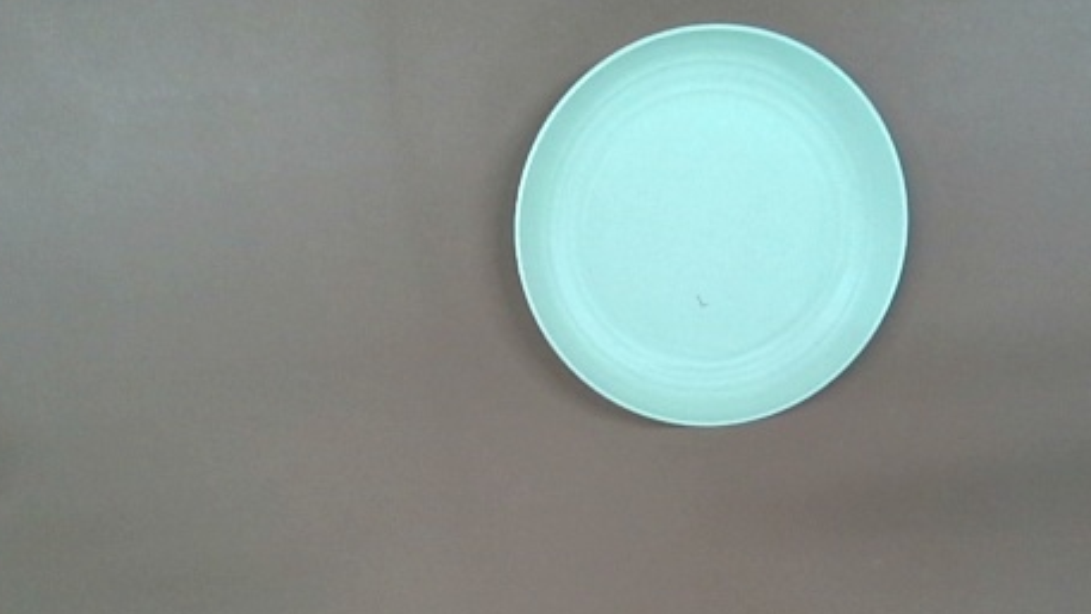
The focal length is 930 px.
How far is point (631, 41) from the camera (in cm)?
52.1
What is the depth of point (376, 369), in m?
0.570
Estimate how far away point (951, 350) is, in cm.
57.1
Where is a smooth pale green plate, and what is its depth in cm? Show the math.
Pixel: (712, 192)
Edges: (711, 25), (711, 424)
Apparent span = 424 - 25 = 399 px
Actual span ≈ 22.4 cm
Depth = focal length * actual span / apparent span = 930 * 22.4 / 399 = 52.2 cm
